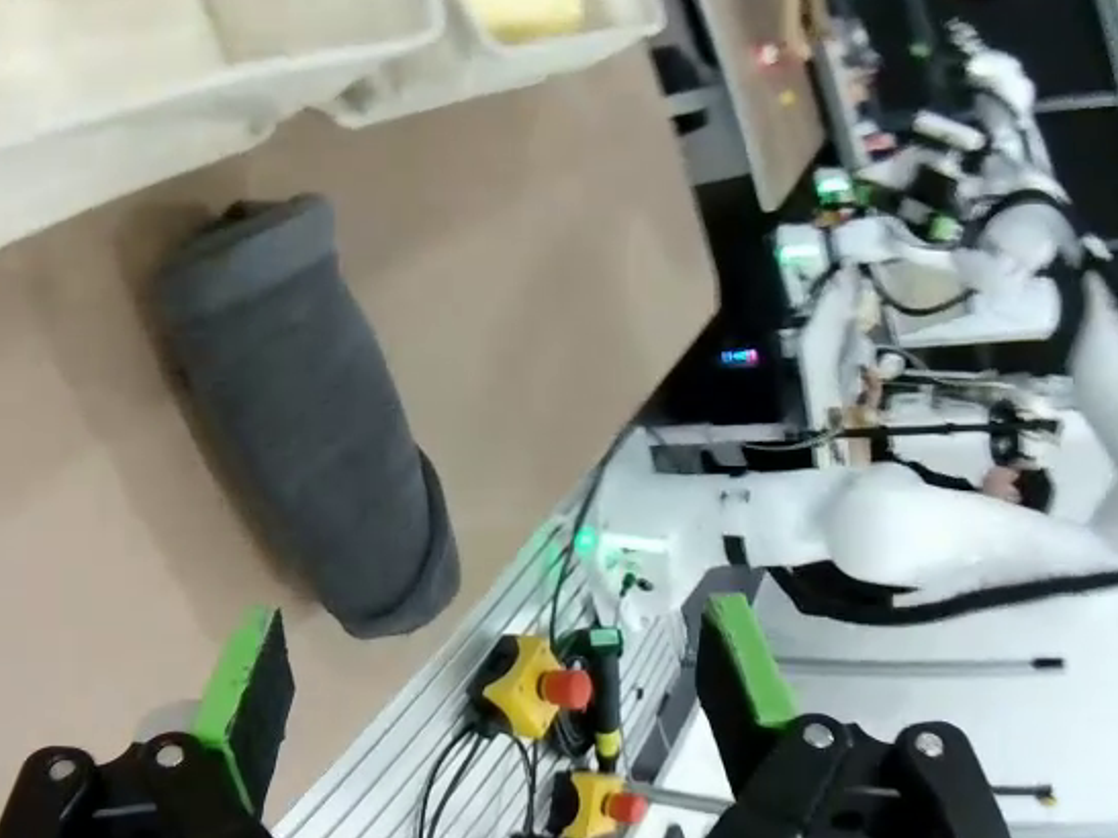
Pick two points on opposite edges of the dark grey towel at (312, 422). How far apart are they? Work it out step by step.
Actual span ≈ 8.3 cm
Endpoints: (224, 457), (395, 390)
Apparent span = √((395 − 224)² + (457 − 390)²) = 184 px
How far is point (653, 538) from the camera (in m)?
0.853
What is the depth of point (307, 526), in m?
0.317
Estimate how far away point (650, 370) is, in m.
0.726
